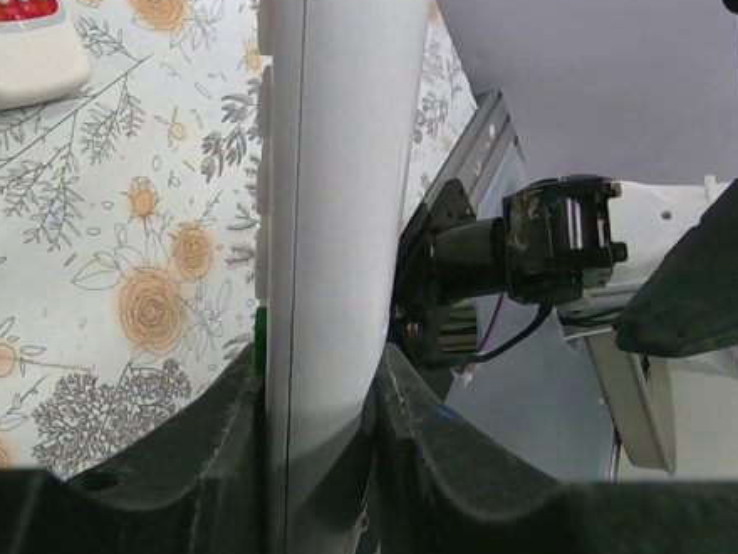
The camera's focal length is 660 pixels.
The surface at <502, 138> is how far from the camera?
roughly 75.7 cm
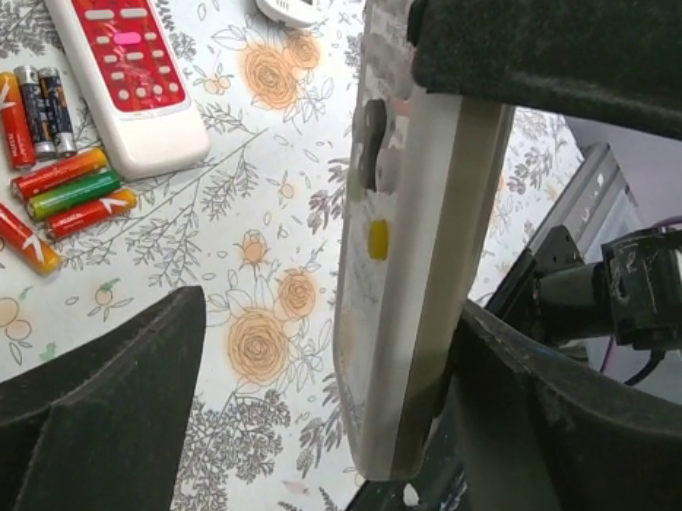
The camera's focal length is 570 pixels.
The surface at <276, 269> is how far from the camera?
roughly 33.6 cm
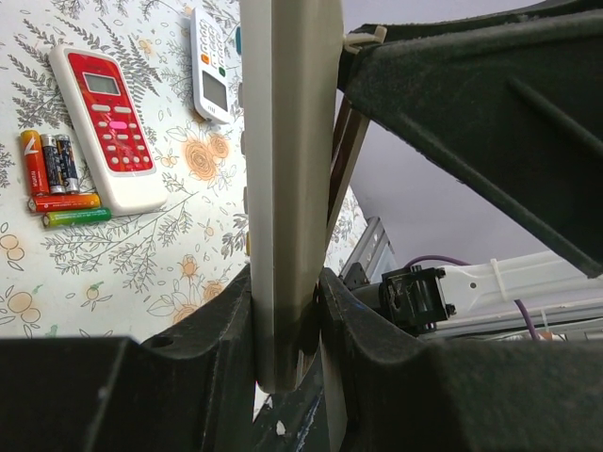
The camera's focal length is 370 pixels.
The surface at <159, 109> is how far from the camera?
roughly 35.3 cm
